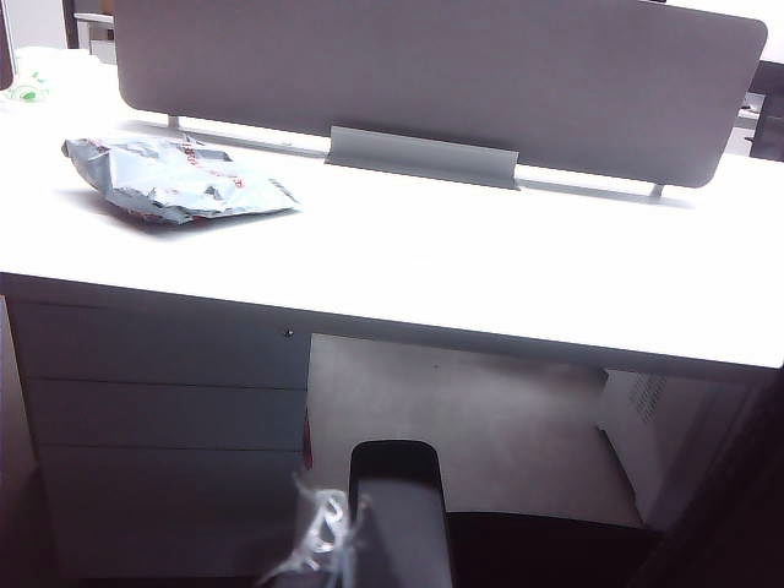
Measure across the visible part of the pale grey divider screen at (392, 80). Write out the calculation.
True span ≈ 120.3 cm
Edge pixels: (116, 60), (739, 106)
Apparent span = √((739 - 116)² + (106 - 60)²) = 625 px
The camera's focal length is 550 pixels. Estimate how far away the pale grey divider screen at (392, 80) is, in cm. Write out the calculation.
Distance = focal length · true span / apparent span = 550 · 120.3 / 625 = 105.9 cm
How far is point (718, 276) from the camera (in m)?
0.78
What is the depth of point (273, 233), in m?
0.68
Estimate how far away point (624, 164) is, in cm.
114.3
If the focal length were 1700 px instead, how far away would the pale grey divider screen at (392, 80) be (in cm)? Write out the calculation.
Distance = focal length · true span / apparent span = 1700 · 120.3 / 625 = 327.2 cm
